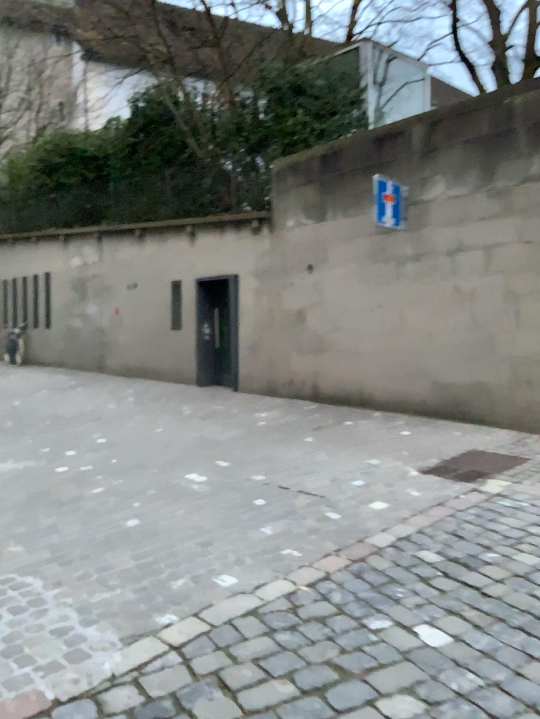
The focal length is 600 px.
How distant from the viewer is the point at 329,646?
2.32m

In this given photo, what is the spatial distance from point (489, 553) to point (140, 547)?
186cm

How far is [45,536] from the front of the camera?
11.5ft

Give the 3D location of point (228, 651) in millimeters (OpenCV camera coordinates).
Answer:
(-157, 1149, 2289)

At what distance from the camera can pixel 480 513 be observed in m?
3.68

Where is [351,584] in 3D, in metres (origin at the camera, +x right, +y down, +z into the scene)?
(0.39, 1.11, 2.84)

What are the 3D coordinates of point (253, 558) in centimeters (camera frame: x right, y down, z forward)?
(-8, 108, 311)

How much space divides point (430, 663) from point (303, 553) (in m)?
1.06

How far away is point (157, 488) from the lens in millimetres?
4363

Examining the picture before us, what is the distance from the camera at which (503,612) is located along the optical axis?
8.30ft

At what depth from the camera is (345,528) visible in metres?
3.52

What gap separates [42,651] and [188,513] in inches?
60.3

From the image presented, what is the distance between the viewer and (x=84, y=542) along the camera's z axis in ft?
11.1

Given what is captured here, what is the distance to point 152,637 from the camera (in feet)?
7.87

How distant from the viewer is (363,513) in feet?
12.3
